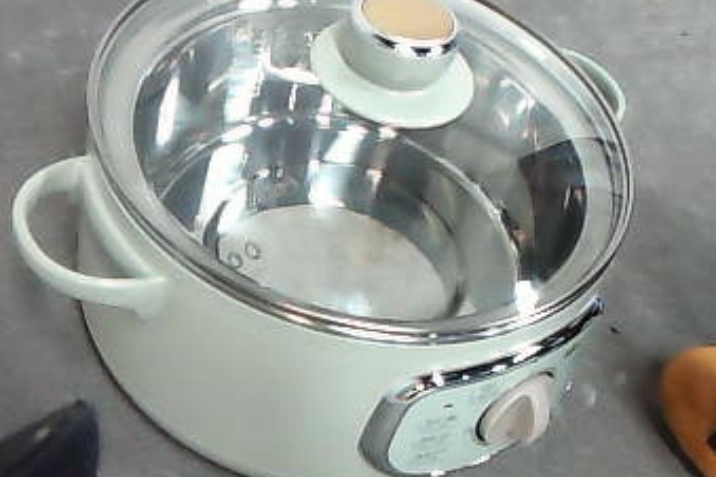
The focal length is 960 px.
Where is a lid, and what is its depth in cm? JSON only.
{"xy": [374, 159], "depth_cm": 52.7}
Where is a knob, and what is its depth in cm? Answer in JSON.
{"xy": [516, 416], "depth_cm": 39.3}
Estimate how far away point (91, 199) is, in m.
0.376
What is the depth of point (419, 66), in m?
0.372
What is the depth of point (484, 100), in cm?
50.2
